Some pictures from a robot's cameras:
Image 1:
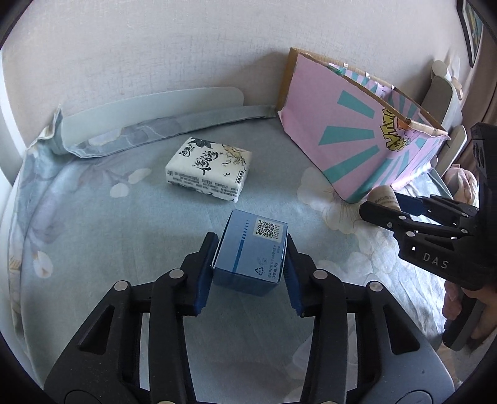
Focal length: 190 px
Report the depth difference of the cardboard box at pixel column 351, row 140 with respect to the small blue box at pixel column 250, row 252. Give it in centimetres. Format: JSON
{"value_cm": 6.1}
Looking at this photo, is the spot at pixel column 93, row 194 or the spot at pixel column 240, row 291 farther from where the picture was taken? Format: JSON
{"value": "spot at pixel column 93, row 194"}
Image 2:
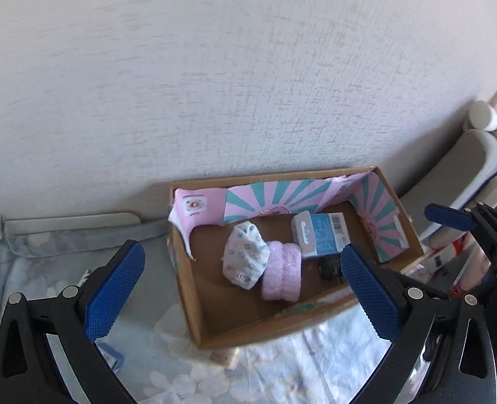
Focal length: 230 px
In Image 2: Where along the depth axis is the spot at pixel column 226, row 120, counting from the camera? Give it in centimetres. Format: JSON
{"value_cm": 20.9}
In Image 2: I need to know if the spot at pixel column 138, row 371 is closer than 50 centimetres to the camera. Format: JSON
{"value": true}
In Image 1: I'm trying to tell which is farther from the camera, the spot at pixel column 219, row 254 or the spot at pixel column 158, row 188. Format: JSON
{"value": "spot at pixel column 158, row 188"}
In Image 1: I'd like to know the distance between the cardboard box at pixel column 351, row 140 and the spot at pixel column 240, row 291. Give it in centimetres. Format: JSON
{"value_cm": 16.0}
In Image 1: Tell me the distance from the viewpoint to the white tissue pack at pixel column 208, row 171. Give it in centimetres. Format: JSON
{"value_cm": 15.0}
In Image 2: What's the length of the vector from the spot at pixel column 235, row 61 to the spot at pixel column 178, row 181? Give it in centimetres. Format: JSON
{"value_cm": 15.3}
